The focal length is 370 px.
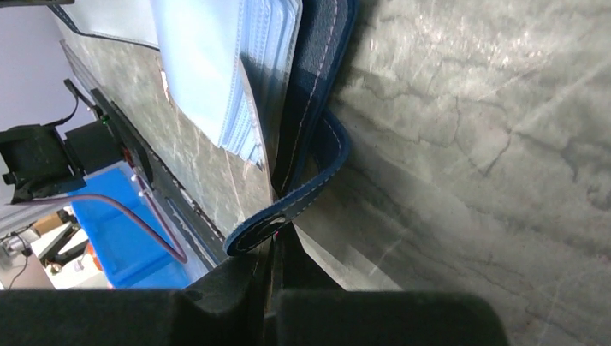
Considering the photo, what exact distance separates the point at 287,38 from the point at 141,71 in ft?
0.748

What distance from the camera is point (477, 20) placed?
0.227 ft

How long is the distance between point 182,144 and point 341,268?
178mm

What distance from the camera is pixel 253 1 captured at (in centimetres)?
10.7

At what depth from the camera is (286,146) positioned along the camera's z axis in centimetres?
13.0

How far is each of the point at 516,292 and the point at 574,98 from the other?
4.9 centimetres

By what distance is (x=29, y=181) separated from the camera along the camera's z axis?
0.411m

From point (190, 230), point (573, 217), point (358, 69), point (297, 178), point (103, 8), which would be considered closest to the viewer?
point (573, 217)

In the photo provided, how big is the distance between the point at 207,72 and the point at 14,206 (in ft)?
2.670

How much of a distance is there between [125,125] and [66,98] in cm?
35.4

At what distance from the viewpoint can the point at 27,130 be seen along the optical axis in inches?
16.87

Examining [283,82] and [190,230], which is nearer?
[283,82]

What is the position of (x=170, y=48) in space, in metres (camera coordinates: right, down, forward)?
(-0.058, -0.053, 0.158)

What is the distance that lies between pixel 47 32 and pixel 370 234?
74.9cm

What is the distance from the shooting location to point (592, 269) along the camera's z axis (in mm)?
73

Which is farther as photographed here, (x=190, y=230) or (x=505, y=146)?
(x=190, y=230)

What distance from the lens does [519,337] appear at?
0.311 feet

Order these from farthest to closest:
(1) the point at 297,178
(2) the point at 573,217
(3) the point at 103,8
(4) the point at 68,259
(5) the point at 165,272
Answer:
1. (4) the point at 68,259
2. (5) the point at 165,272
3. (3) the point at 103,8
4. (1) the point at 297,178
5. (2) the point at 573,217

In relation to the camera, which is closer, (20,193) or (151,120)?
(151,120)

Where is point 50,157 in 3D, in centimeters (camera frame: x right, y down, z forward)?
(-30.8, -1.9, 43.4)

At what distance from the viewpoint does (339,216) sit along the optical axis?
0.141 meters

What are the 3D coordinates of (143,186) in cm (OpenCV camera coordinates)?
(-26.4, 2.2, 59.2)

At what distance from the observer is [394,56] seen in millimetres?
88
